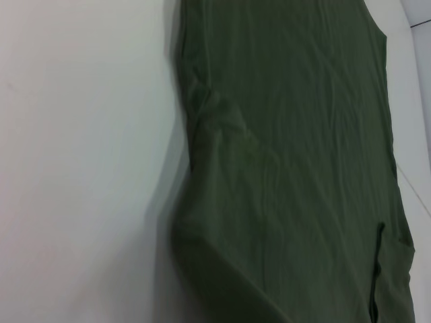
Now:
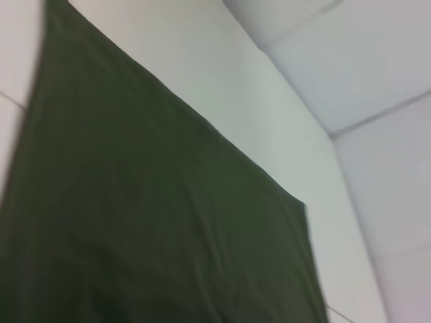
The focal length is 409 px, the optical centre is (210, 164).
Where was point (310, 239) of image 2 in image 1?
[389, 103]
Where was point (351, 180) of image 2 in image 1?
[424, 71]
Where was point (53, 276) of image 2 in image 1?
[228, 16]
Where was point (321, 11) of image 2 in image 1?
out of view
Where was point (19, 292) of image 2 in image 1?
[209, 13]
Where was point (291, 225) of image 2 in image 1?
[378, 82]
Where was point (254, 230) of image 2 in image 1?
[352, 68]
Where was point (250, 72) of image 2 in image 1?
out of view
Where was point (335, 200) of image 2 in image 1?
[409, 84]
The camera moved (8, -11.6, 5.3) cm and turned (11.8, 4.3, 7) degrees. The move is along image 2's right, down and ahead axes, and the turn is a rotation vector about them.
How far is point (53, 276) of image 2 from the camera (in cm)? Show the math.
In image 1: (228, 16)
Lens distortion: small
Corrected for the turn = (228, 16) rotated by (-11.8, -4.3, -7) degrees = (185, 106)
Parallax in y = 106 − 276 = -170 px
Pixels from centre = 106 − 164 = -58 px
Depth = (focal length × move down − pixels from centre × move ahead) / parallax = (409 × (-11.6) − (-58) × 5.3) / (-170) = (-4744.4 − (-307.4)) / (-170) = -4437 / (-170) = 26.1 cm
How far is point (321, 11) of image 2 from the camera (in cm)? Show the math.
In image 1: out of view, so can't triangulate
Depth by eye ≈ 89.0 cm
